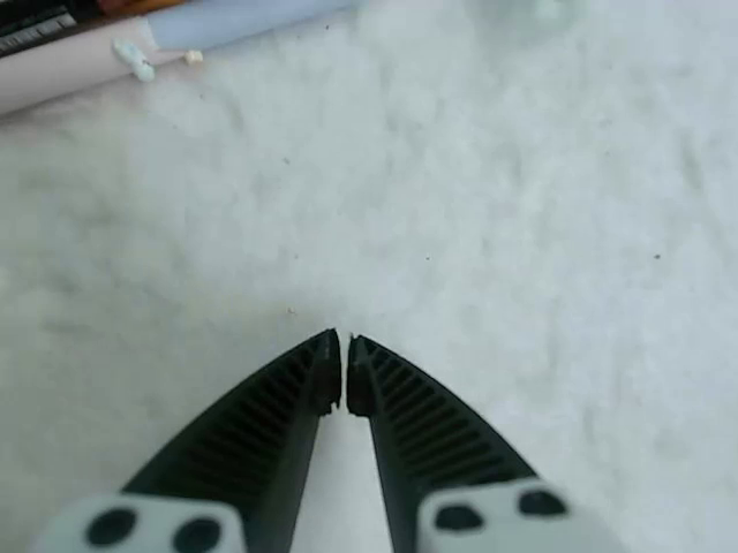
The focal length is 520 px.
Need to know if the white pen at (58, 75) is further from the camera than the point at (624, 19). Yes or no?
No.
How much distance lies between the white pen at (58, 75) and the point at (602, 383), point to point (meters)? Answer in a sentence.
distance from the white pen at (58, 75) to the point at (602, 383) is roughly 0.162 m
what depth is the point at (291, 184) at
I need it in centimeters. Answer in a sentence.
Seen from the camera, the point at (291, 184) lies at a depth of 14.3 cm.
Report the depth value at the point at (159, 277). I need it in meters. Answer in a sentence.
The camera sees the point at (159, 277) at a depth of 0.138 m.
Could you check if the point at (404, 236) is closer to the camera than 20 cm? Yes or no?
Yes.
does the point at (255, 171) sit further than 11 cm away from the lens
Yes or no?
Yes.
